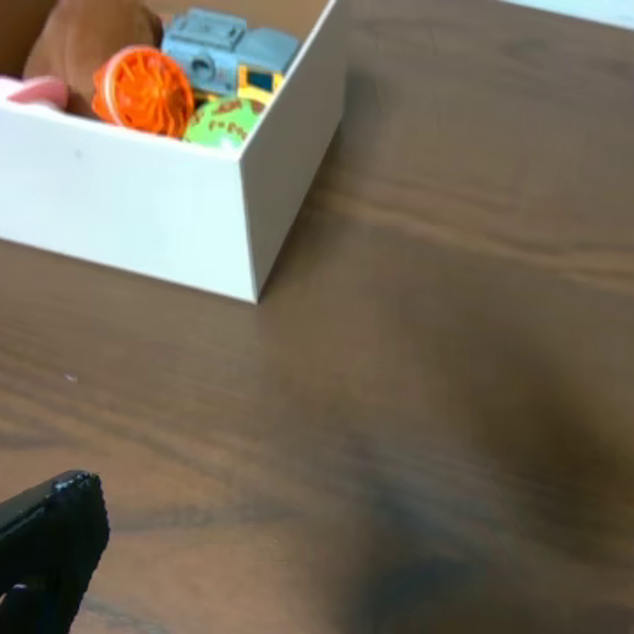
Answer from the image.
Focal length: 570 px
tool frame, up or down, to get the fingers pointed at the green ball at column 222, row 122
Up.
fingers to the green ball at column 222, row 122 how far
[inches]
About 10.3 in.
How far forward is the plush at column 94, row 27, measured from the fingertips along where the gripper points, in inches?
About 11.0 in.
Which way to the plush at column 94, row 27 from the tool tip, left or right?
Left.
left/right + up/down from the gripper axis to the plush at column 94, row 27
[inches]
Left by 6.1 in, then up by 3.4 in.
